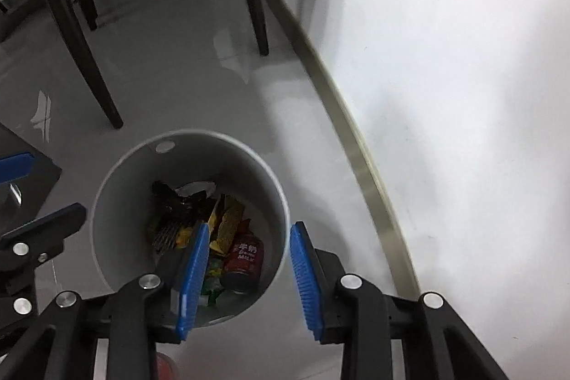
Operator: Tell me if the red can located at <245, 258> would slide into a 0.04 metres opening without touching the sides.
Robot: nope
